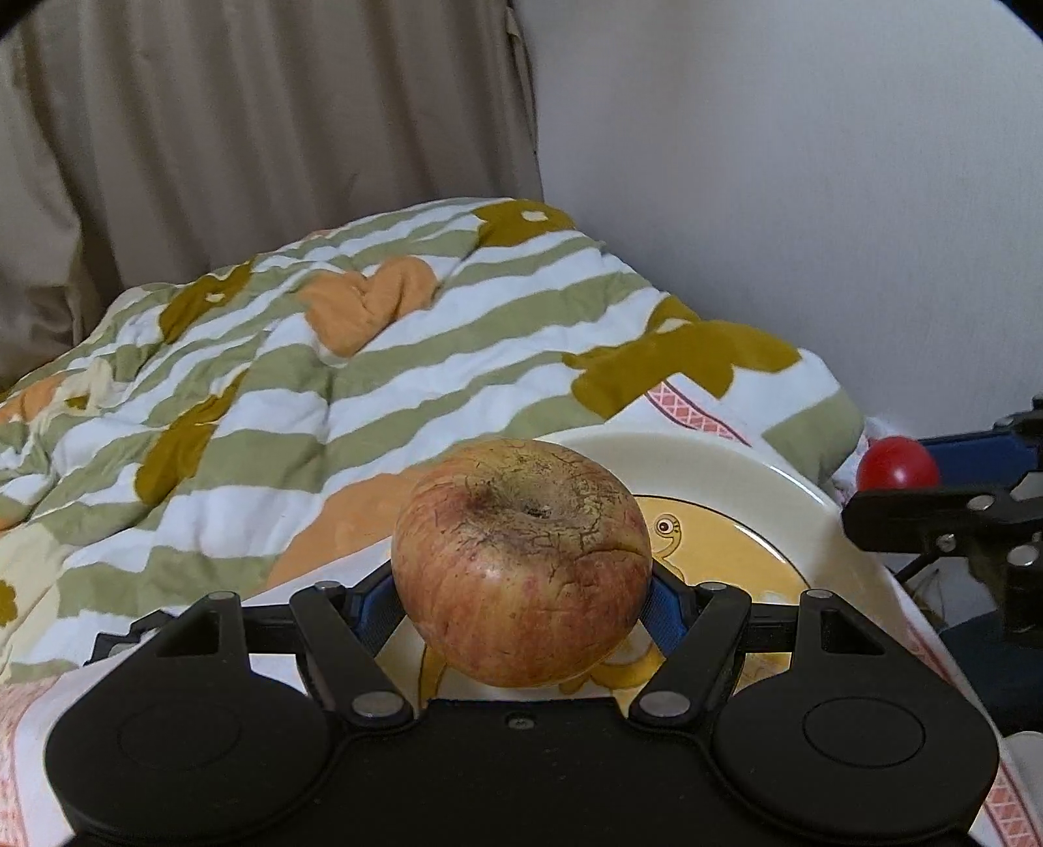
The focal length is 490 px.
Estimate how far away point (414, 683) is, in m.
0.159
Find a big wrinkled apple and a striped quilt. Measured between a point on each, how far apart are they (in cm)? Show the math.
Big wrinkled apple: pixel (523, 554), depth ~ 10.2 cm
Striped quilt: pixel (244, 425), depth ~ 47.6 cm
Offset in the image plane ~ 31.1 cm
Depth offset = 47.6 - 10.2 = 37.4 cm
Distance = sqrt(offset in the image plane**2 + depth offset**2) = sqrt(31.1**2 + 37.4**2) = 48.6 cm
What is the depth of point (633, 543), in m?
0.114
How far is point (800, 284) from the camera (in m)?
0.589
